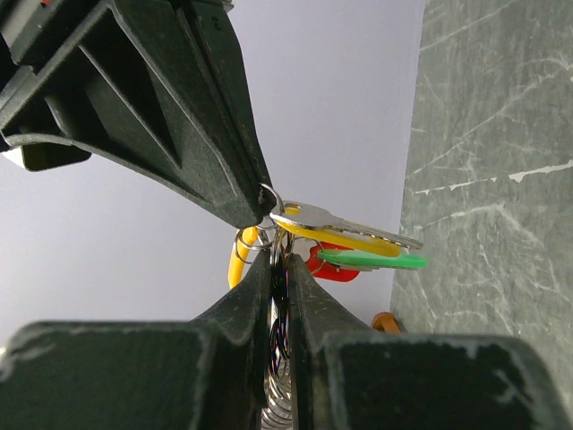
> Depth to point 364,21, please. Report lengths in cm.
~65.9 centimetres.
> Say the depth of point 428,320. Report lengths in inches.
~19.7 inches.
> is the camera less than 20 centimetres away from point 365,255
Yep.
